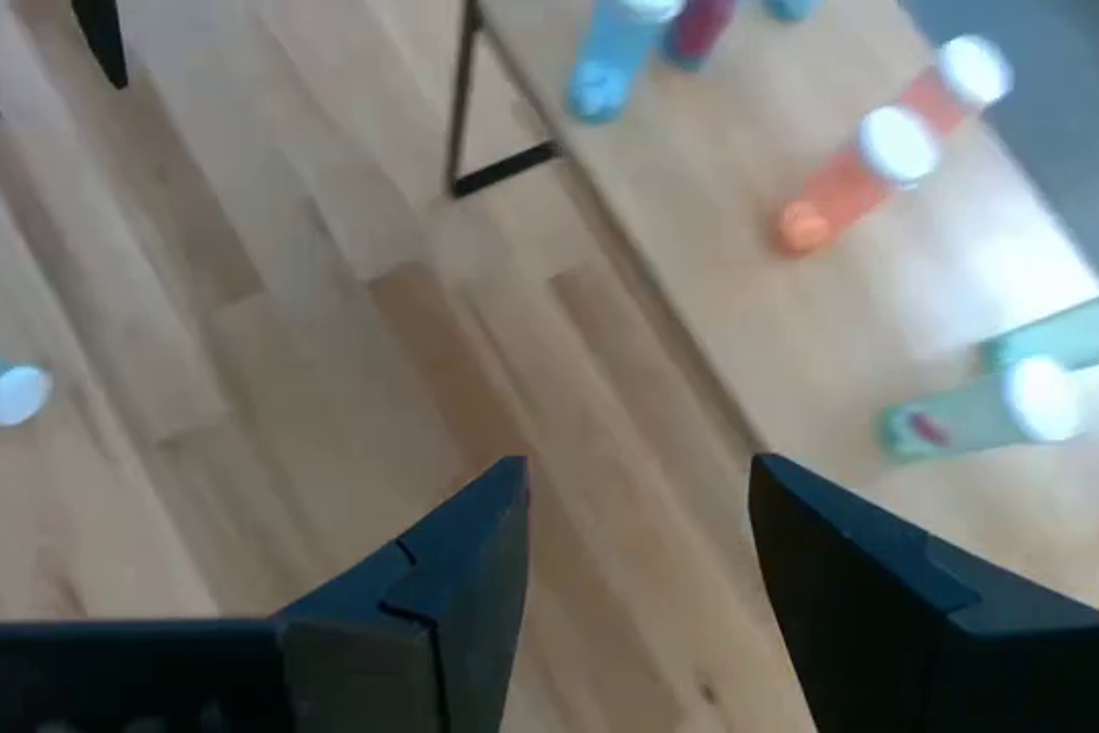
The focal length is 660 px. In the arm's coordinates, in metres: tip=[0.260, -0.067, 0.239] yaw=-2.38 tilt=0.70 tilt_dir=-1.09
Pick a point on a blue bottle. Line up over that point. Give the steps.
Blue bottle: pixel (613, 41)
Going straight down, the gripper lands at: (500, 545)
Gap right in the image ≈ 0.013 m
Gap up in the image ≈ 0.155 m
Image right, in the arm's axes = (cos(yaw), sin(yaw)) = (cos(-2.38), sin(-2.38)) = (-0.724, -0.690)
Image up, in the arm's axes = (-sin(yaw), cos(yaw)) = (0.690, -0.724)
Move = gap right × image right + gap up × image up = 0.013 × (-0.724, -0.690) + 0.155 × (0.690, -0.724) = (0.098, -0.121) m
Target = tip + move = (0.260, -0.067) + (0.098, -0.121) = (0.358, -0.188) m
Distance to move = √(0.098² + (-0.121)²) = 0.156 m
Lined up to begin with (within 0.02 m)? 0.156 ≥ 0.02, so no
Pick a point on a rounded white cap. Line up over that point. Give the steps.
Rounded white cap: pixel (898, 141)
Going straight down, the gripper lands at: (500, 545)
Gap right in the image ≈ 0.099 m
Gap up in the image ≈ 0.116 m
Image right, in the arm's axes = (cos(yaw), sin(yaw)) = (cos(-2.38), sin(-2.38)) = (-0.724, -0.690)
Image up, in the arm's axes = (-sin(yaw), cos(yaw)) = (0.690, -0.724)
Move = gap right × image right + gap up × image up = 0.099 × (-0.724, -0.690) + 0.116 × (0.690, -0.724) = (0.008, -0.152) m
Target = tip + move = (0.260, -0.067) + (0.008, -0.152) = (0.268, -0.219) m
Distance to move = √(0.008² + (-0.152)²) = 0.152 m
Lined up to begin with (within 0.02 m)? 0.152 ≥ 0.02, so no
